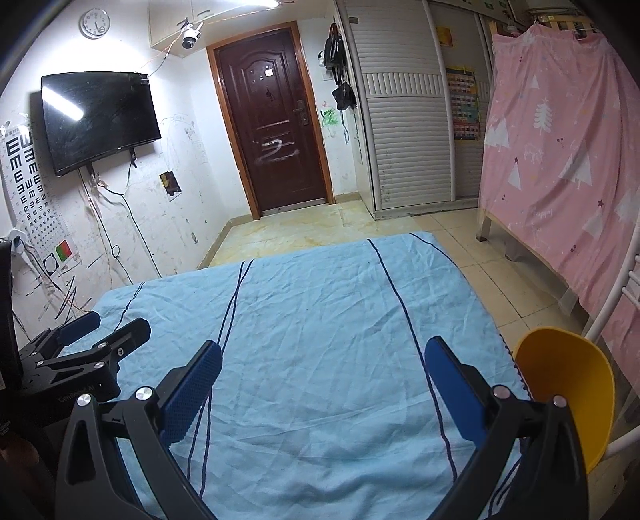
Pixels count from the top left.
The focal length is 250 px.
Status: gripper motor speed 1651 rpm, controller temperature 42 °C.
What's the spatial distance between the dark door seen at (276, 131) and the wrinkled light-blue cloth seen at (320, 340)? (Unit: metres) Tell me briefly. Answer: About 2.45 meters.
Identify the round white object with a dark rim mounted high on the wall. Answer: It is a wall clock.
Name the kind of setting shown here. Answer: A lived-in room in a home
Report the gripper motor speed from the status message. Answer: The gripper motor speed is 1651 rpm.
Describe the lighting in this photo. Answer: Bright, even indoor lighting
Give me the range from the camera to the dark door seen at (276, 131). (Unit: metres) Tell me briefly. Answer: The dark door seen at (276, 131) sits about 2.12 meters away.
